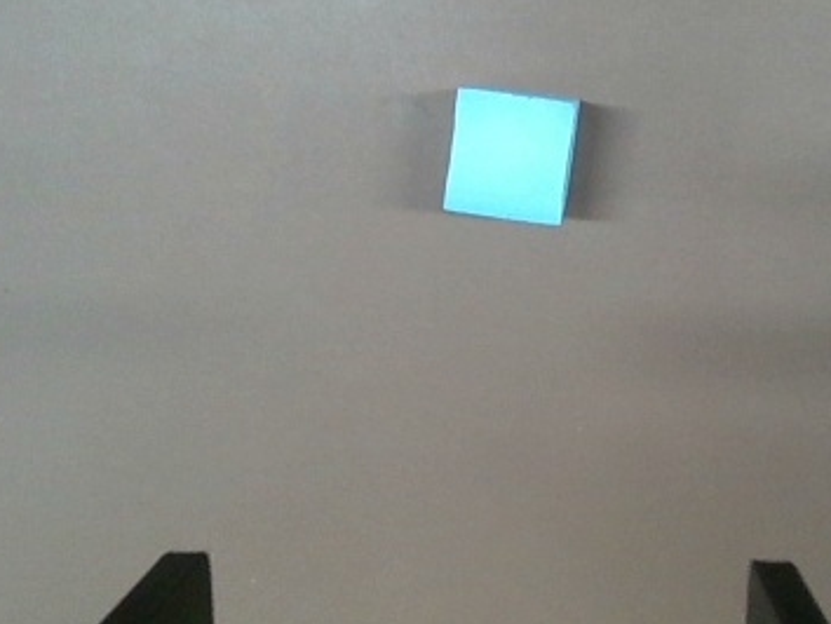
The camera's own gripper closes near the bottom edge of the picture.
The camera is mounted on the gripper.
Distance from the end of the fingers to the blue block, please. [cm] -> 30.6 cm
